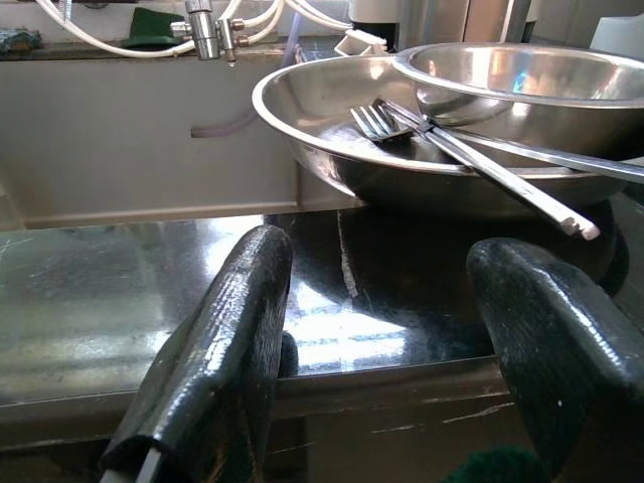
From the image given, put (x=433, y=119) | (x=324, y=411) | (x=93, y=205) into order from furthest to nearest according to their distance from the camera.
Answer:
(x=93, y=205)
(x=433, y=119)
(x=324, y=411)

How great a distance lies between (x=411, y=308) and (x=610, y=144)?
0.360 feet

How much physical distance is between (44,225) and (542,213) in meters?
0.66

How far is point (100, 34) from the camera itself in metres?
0.50

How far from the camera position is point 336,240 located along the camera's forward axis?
5.88 inches

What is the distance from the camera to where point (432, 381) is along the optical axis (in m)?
0.10

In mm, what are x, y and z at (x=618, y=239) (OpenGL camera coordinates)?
(112, -1, -150)

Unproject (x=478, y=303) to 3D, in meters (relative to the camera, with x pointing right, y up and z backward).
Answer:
(0.039, -0.016, -0.099)

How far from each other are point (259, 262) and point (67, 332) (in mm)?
65

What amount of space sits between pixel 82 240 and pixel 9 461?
70mm

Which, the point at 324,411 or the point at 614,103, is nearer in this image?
the point at 324,411

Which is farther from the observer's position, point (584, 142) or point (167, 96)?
point (167, 96)

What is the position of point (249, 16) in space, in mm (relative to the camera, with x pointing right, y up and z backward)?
(-91, 279, -507)

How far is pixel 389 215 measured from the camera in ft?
0.54

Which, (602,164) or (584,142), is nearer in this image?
(602,164)

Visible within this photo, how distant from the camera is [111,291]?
0.402 ft

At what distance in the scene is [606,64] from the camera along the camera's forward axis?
20.4cm

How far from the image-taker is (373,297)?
12.2cm

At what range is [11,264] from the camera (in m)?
0.13

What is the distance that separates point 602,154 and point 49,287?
8.04 inches

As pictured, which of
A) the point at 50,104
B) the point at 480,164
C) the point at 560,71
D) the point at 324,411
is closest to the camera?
the point at 324,411

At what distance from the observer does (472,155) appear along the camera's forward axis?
0.13m

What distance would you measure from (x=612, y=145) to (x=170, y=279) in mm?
171
